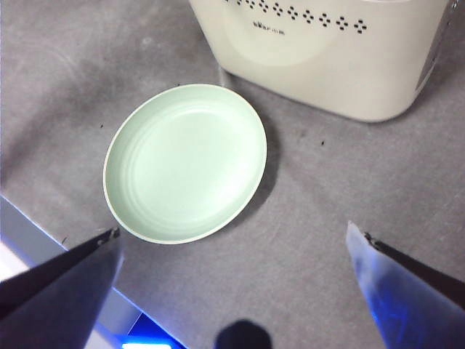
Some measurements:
The toaster @ (352, 58) stays put; if you carried the plate @ (186, 158) there, would you move it right or left across the image? Answer in JSON. -> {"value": "right"}
hey, quick one: if someone slid the plate @ (186, 158) over to the toaster @ (352, 58), would it be getting closer to the camera or farther from it? Answer in JSON. -> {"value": "closer"}
Picture-wise, is the toaster @ (352, 58) up or down from the plate @ (186, 158)? Answer in JSON. -> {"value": "up"}
